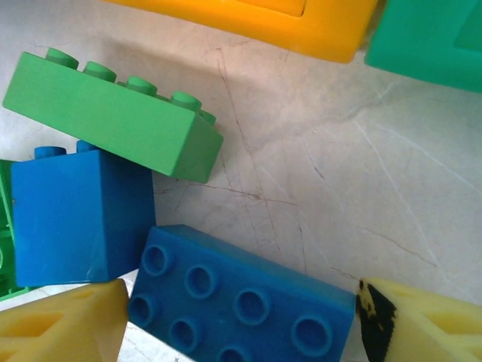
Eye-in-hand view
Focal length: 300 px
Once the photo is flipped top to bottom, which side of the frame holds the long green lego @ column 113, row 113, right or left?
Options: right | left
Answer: left
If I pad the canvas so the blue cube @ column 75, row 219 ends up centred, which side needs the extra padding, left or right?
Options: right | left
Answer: left
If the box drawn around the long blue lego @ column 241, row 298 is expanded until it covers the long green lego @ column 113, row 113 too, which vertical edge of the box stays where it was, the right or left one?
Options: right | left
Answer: right
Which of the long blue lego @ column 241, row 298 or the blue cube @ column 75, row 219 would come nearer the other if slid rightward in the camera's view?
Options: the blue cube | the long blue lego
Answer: the blue cube
